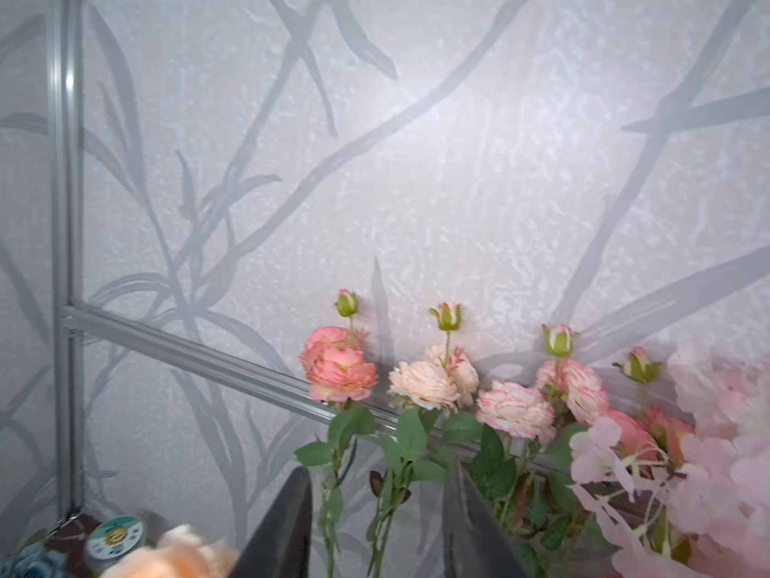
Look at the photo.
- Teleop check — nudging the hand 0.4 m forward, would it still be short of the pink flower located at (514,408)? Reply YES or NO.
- NO
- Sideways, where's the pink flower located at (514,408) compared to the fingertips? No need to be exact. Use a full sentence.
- Laterally, the pink flower located at (514,408) lies away from the gripper tips by 0.13 m to the right.
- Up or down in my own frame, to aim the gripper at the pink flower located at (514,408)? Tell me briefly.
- The gripper should go down.
